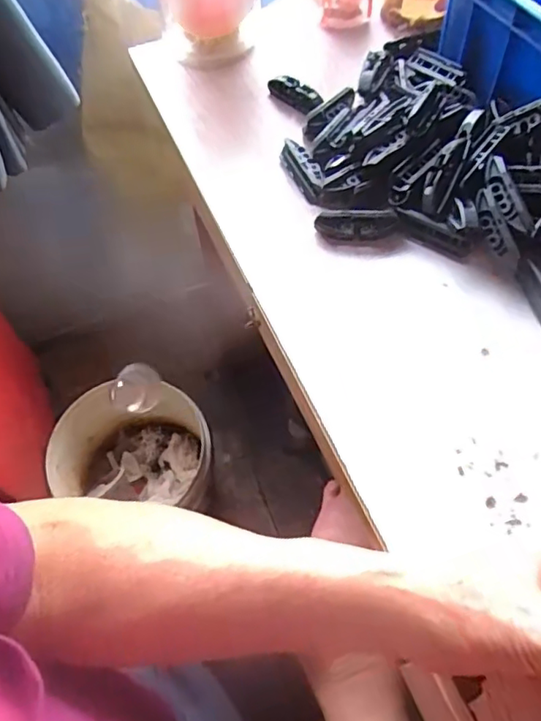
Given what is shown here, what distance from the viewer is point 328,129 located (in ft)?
1.70

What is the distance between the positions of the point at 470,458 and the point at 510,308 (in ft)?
0.42

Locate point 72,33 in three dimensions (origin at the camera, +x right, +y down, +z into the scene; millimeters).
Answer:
(-295, -486, 800)

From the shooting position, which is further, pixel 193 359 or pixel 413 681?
pixel 193 359

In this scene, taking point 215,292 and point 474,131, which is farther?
point 215,292

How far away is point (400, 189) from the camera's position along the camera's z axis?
46.7 cm

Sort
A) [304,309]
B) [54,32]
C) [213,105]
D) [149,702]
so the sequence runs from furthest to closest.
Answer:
1. [54,32]
2. [213,105]
3. [304,309]
4. [149,702]

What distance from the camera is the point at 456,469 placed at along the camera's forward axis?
389mm

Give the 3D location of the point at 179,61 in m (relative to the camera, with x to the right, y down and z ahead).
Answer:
(-0.103, -0.337, 0.611)

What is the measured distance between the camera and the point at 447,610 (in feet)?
0.93

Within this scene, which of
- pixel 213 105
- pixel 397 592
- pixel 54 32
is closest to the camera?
pixel 397 592

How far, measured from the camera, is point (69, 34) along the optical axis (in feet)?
2.63

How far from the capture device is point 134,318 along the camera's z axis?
4.180 ft

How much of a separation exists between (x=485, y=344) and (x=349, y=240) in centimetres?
13.9

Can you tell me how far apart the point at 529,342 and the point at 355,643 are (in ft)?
0.82

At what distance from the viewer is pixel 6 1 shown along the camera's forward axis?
610 millimetres

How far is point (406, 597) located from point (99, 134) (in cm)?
106.4

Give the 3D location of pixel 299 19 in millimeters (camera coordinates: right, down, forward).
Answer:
(33, -384, 604)

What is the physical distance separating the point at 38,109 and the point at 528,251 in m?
0.70

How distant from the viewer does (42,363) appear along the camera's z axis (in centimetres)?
129.3

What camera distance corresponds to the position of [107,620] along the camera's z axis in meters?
0.33

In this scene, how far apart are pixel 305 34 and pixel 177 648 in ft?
2.01

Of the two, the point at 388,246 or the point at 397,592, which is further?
the point at 388,246
